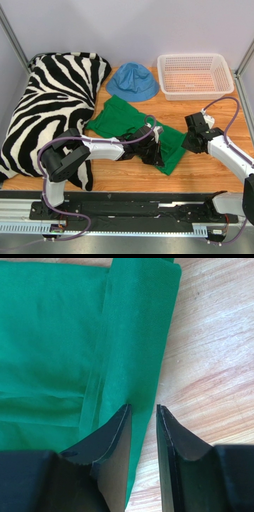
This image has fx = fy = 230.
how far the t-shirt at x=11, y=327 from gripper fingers It measures 0.131 metres.
